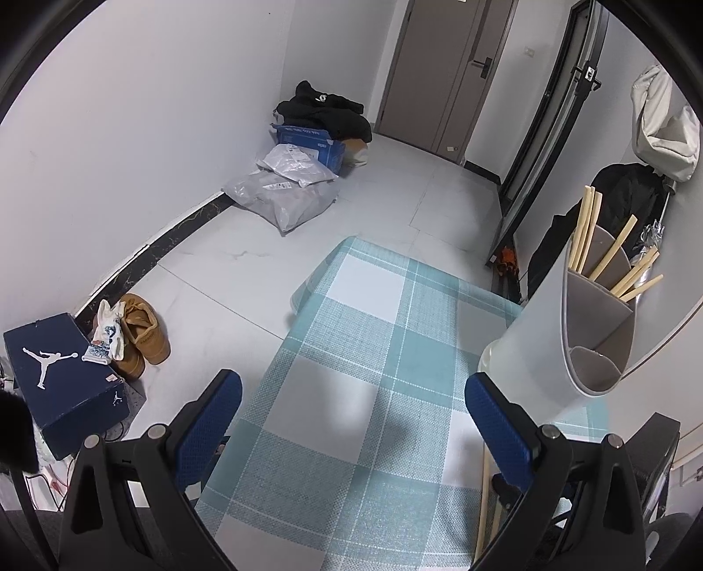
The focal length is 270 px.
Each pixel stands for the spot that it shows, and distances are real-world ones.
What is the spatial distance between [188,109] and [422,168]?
1644 millimetres

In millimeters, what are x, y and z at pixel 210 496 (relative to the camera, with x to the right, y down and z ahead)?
(-97, 135, 131)

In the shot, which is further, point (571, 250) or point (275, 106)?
point (275, 106)

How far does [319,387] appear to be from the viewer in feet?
0.685

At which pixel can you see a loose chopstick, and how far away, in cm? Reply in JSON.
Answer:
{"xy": [483, 492], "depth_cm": 16.6}

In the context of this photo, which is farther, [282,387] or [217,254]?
[217,254]

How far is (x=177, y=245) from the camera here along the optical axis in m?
0.841

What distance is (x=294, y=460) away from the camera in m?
0.166

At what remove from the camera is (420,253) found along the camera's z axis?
42.24 inches

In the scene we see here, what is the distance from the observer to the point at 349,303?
0.272 metres

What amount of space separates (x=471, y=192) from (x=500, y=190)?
0.437 metres

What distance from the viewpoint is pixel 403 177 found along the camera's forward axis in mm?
1580

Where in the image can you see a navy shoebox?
(62, 374)

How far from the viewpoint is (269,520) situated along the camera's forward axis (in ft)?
0.434

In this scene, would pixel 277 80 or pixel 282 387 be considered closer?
pixel 282 387

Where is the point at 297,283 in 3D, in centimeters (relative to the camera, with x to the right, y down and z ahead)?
(-16.8, -5.4, 84.5)

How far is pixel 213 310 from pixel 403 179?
1353 mm

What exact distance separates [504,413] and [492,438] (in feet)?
0.036

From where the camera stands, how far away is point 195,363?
603mm
